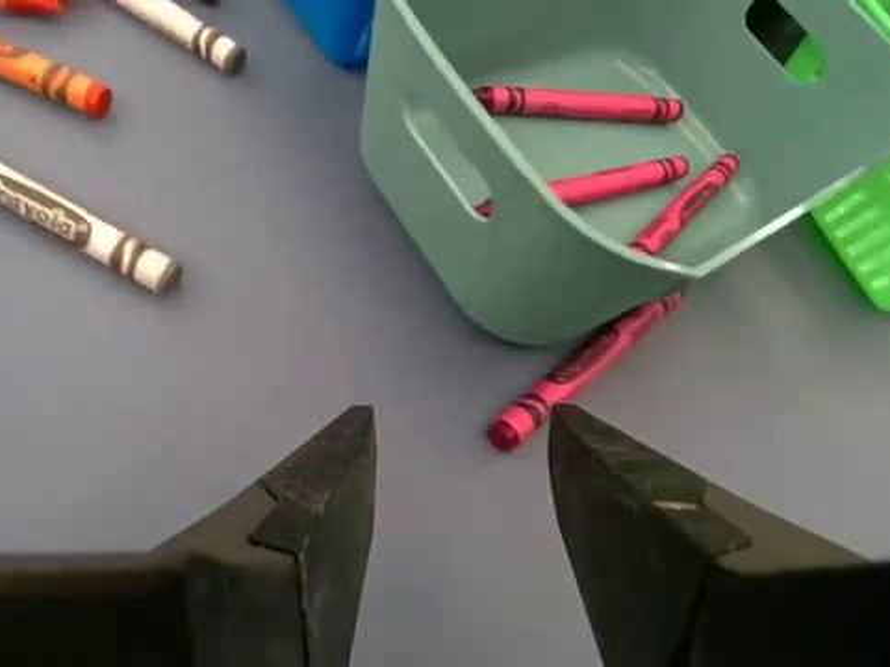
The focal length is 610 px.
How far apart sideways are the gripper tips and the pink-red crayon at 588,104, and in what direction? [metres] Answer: My estimate is 0.050 m to the right.
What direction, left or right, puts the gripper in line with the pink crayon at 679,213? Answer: Pretty sure it's right.
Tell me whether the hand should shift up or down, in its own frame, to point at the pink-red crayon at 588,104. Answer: Move up.
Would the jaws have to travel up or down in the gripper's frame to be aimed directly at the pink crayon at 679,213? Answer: You'd move up.
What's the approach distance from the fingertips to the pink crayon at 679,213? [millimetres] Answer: Around 100 mm to go.
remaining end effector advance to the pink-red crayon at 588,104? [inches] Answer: Approximately 4.9 in.
